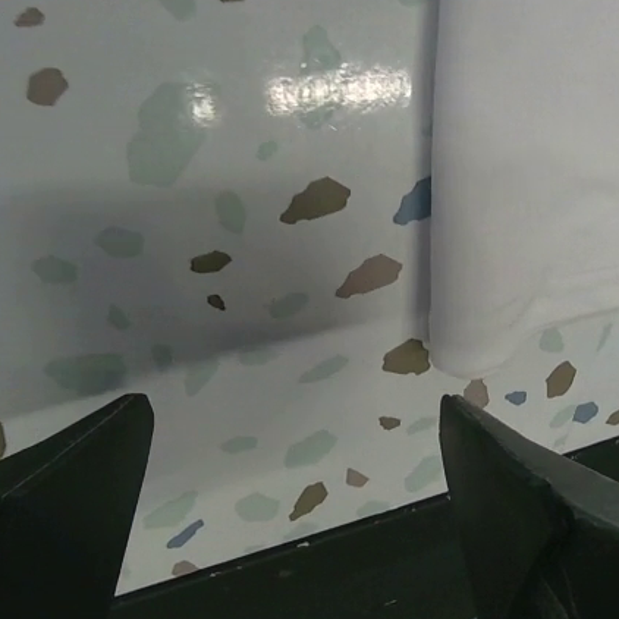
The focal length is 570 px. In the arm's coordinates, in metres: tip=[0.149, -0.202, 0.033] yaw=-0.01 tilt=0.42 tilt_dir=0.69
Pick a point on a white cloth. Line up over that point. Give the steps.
White cloth: at (603, 79)
Spot straight below the gripper: (267, 348)
Gap right in the picture ≈ 0.099 m
Gap up in the picture ≈ 0.070 m
Picture right, in the arm's axes = (cos(yaw), sin(yaw)) = (cos(-0.01), sin(-0.01)) = (1.000, -0.010)
Picture up, in the arm's axes = (-sin(yaw), cos(yaw)) = (0.010, 1.000)
Move = gap right * picture right + gap up * picture up = 0.099 * (1.000, -0.010) + 0.070 * (0.010, 1.000) = (0.100, 0.069) m
New position = tip + move = (0.149, -0.202) + (0.100, 0.069) = (0.249, -0.133) m
Distance to move = sqrt(0.100^2 + 0.069^2) = 0.121 m
Lined up before moving (within 0.02 m)? 0.121 >= 0.02, so no
